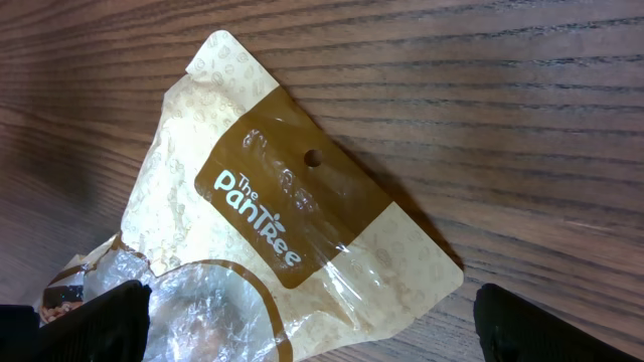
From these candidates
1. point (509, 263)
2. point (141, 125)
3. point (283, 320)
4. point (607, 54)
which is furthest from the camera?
point (141, 125)

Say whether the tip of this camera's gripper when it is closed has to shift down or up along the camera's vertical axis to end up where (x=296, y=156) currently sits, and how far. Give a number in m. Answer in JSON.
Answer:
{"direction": "up", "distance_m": 0.045}

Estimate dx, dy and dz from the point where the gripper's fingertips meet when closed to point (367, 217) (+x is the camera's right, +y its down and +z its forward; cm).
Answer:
(2.0, -1.9, 4.1)

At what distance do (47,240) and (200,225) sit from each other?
190mm

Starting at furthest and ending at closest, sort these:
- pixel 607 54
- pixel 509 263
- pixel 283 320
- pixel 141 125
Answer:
1. pixel 141 125
2. pixel 283 320
3. pixel 509 263
4. pixel 607 54

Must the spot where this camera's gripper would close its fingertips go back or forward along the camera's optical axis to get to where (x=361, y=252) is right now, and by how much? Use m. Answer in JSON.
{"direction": "forward", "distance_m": 0.040}

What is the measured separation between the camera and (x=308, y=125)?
0.144m

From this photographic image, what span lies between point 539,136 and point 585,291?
0.194 feet

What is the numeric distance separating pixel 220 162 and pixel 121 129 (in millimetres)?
90

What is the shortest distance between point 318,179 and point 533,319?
0.288ft

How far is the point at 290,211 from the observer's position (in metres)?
0.141

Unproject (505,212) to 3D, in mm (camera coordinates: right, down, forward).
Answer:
(70, 12, 121)

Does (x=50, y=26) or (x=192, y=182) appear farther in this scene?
(x=50, y=26)

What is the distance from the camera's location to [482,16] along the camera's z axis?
11.0 centimetres

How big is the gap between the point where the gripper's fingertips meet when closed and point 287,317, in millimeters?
59

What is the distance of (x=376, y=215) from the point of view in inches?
5.33

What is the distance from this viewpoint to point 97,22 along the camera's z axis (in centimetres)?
18.3

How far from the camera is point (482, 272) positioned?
0.130 m

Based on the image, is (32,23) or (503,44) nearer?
(503,44)

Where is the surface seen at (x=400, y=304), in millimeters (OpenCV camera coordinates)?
(34, 52, 136)

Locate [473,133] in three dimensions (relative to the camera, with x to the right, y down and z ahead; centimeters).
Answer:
(5.7, -1.7, 12.0)

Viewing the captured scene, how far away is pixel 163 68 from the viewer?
171mm

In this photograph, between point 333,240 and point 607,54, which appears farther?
point 333,240

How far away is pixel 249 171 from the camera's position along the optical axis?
0.144 metres

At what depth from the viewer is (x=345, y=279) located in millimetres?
136

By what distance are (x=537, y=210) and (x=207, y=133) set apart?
0.137 m

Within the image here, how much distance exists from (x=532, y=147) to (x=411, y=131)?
0.042 meters
